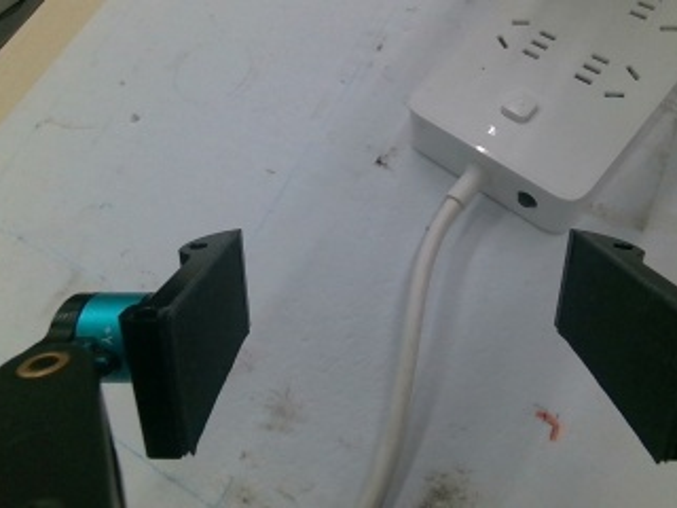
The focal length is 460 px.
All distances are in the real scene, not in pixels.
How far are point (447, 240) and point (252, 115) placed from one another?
132 mm

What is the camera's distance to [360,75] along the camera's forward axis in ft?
0.828

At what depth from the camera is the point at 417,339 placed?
0.185m

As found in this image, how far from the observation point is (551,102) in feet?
0.611

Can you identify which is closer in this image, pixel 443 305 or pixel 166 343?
pixel 166 343

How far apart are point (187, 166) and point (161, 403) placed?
7.88 inches

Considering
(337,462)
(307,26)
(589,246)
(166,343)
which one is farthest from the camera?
(307,26)

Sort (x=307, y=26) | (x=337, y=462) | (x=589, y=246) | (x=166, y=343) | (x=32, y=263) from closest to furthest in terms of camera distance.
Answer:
(x=166, y=343) → (x=589, y=246) → (x=337, y=462) → (x=32, y=263) → (x=307, y=26)

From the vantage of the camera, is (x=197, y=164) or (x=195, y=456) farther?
(x=197, y=164)

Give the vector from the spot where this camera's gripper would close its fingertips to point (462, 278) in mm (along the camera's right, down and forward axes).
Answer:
(38, 3, 84)

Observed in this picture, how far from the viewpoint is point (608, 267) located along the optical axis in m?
0.089

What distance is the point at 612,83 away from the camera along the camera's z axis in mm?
183

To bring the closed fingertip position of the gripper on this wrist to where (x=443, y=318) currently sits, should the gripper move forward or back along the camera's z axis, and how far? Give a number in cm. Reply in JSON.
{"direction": "forward", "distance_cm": 8.0}

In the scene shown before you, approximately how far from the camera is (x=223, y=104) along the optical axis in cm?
26.7

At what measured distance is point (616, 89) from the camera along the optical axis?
0.182 metres

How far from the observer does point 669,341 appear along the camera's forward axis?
2.84 inches

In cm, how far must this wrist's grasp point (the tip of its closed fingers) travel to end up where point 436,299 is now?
8.8

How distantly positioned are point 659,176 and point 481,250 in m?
0.085

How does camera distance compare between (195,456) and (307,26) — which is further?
(307,26)

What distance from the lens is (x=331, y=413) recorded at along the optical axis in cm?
18.8

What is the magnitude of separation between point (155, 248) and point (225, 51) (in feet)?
0.429

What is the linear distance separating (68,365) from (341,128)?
196 millimetres

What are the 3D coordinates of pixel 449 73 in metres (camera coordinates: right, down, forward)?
(0.050, -0.081, 0.203)

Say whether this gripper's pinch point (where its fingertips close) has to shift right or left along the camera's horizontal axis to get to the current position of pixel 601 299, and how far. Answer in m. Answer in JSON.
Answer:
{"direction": "right", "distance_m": 0.038}

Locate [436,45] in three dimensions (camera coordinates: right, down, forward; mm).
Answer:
(54, -114, 249)

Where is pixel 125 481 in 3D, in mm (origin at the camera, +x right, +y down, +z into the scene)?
(-89, 96, 196)

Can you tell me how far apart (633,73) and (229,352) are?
193mm
